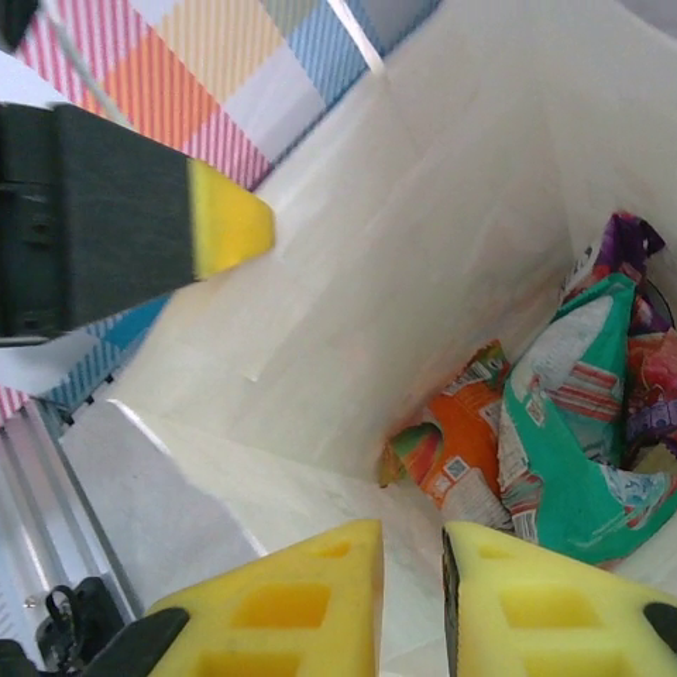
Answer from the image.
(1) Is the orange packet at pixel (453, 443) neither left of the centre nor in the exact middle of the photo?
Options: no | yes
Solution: yes
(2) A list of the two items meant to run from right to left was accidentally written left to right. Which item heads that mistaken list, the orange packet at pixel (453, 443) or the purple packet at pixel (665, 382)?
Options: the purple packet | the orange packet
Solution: the orange packet
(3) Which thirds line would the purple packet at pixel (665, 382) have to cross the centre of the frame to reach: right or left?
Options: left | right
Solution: left
